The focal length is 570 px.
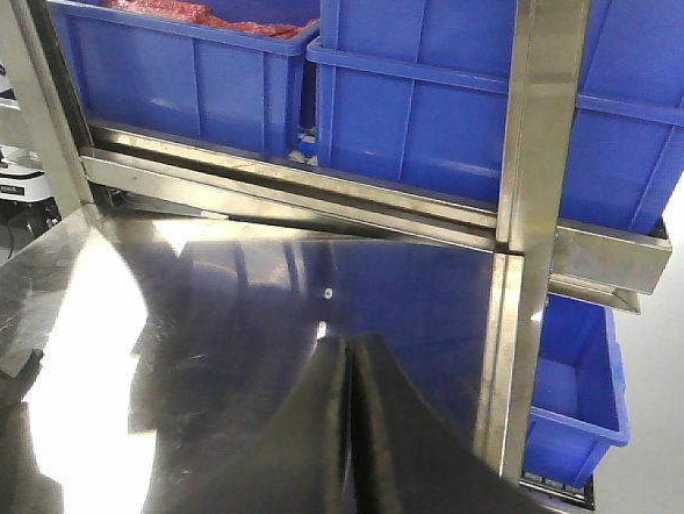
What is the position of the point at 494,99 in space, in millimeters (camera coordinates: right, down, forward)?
(177, -184, 663)

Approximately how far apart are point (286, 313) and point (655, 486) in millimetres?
1138

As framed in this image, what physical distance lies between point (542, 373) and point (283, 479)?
51.98 inches

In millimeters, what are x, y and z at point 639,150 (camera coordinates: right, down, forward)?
(338, -121, 651)

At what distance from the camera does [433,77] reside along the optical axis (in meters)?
0.658

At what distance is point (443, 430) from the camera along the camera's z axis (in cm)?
8.3

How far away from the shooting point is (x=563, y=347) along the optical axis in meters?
1.294

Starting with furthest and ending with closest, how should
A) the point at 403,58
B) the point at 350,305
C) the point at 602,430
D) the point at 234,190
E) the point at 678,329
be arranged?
1. the point at 678,329
2. the point at 602,430
3. the point at 234,190
4. the point at 403,58
5. the point at 350,305

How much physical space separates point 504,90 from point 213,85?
1.253 ft

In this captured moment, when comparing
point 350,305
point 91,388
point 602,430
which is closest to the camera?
point 91,388

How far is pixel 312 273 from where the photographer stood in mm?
654

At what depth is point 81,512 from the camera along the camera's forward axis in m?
0.424

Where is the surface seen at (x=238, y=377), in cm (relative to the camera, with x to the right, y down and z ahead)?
(-9.2, 10.8, 52.1)

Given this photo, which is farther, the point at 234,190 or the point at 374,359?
the point at 234,190

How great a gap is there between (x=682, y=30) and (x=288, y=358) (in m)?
0.509

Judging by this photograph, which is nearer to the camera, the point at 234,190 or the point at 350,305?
the point at 350,305

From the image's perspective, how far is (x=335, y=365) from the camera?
102 millimetres

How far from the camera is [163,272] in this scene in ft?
2.189

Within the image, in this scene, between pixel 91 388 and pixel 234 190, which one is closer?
pixel 91 388

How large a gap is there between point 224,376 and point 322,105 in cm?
38.4

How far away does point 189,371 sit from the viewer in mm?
530

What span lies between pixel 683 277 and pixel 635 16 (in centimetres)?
159.5

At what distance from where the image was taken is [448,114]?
0.692 m
